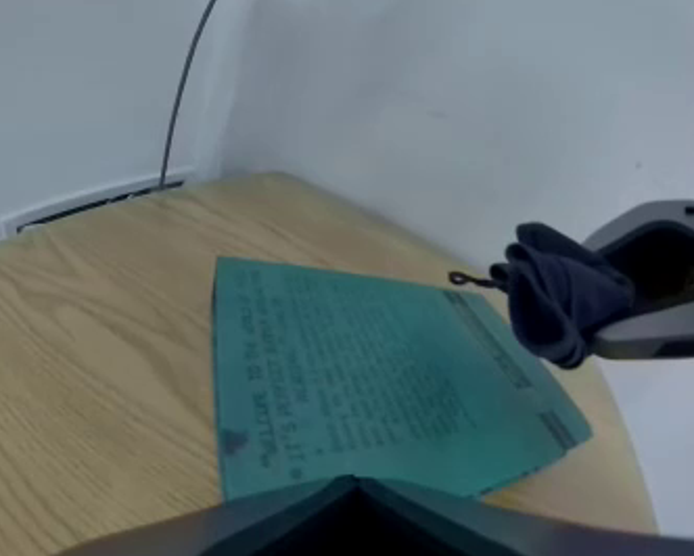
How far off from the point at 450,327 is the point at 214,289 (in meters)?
0.168

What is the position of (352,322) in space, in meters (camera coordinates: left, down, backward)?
(-0.003, 0.027, -0.191)

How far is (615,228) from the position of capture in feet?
0.559

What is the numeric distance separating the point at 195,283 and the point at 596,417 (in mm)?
410

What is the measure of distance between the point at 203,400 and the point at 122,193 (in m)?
0.436

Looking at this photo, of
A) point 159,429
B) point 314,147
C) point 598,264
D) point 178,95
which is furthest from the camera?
point 314,147

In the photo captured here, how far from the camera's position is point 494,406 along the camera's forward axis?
0.169 metres

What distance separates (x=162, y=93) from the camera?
0.413 meters

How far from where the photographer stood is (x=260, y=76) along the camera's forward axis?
0.509 metres

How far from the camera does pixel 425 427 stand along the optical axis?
5.46 inches

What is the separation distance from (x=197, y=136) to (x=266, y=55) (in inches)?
7.27

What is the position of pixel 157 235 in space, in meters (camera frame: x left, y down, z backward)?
(0.171, -0.042, -0.265)

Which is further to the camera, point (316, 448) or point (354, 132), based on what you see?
point (354, 132)

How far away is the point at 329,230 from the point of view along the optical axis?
399 mm

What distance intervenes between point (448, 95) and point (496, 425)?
46.7 centimetres

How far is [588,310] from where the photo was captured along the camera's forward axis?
135 millimetres

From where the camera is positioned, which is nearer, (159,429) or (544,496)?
(159,429)

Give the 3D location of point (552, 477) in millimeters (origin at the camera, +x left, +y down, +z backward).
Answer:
(-152, 142, -177)

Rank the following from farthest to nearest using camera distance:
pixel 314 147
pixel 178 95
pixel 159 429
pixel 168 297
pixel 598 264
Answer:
pixel 314 147
pixel 178 95
pixel 168 297
pixel 598 264
pixel 159 429

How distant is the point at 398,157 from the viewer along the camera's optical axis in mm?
506

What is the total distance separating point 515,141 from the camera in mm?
431

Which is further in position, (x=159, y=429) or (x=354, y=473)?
(x=159, y=429)

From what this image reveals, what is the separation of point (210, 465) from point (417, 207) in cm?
48.7
